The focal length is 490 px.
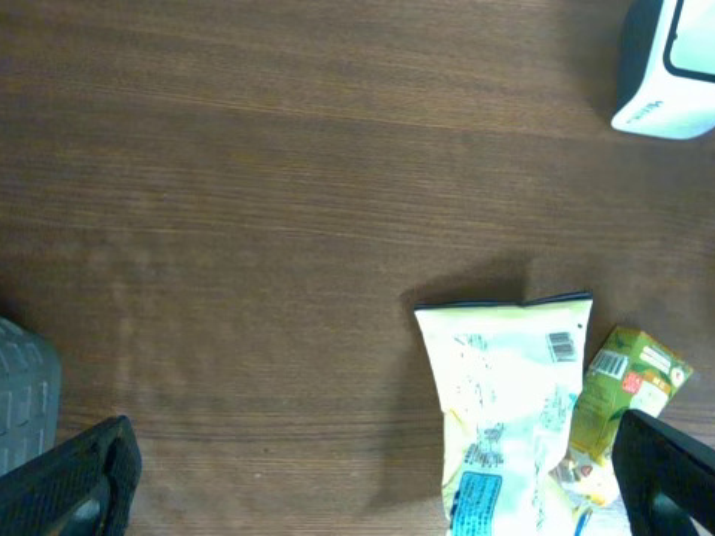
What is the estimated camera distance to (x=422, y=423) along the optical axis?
1.298ft

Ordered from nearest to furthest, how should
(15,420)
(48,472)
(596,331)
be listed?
(48,472) < (15,420) < (596,331)

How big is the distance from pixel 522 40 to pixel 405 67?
0.369ft

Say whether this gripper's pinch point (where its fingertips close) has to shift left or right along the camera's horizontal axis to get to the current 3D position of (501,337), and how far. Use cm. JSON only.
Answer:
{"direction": "right", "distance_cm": 10.3}

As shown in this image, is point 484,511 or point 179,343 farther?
point 179,343

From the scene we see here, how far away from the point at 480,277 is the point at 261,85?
0.247 metres

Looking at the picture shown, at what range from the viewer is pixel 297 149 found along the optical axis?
0.410 m

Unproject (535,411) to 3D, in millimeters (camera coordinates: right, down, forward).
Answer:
(130, 105, 345)

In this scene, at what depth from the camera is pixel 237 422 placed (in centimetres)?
38.7

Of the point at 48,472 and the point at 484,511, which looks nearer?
the point at 48,472

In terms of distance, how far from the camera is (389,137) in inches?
16.40

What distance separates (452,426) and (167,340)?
0.768ft

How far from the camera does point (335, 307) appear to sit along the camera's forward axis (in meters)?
0.400

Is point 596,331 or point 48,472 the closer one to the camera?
point 48,472

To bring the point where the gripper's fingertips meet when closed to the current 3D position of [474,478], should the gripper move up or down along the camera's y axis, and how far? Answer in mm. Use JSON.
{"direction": "down", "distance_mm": 118}

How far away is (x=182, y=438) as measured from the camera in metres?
0.383

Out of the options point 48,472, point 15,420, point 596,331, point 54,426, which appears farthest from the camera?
point 596,331

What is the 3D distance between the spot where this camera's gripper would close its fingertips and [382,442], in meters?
0.317

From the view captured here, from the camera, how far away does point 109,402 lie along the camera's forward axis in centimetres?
38.2

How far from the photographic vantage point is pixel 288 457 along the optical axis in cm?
38.7

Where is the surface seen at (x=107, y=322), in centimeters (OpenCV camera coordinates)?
(-19.6, 4.3, 38.8)

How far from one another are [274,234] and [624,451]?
34.1 cm

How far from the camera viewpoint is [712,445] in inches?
16.14

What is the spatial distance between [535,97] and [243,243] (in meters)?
0.288

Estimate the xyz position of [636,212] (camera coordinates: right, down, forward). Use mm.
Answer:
(254, -51, 425)

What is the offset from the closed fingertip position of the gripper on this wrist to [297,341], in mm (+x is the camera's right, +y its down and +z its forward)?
(-52, 26, 300)

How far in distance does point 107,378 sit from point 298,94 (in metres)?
0.277
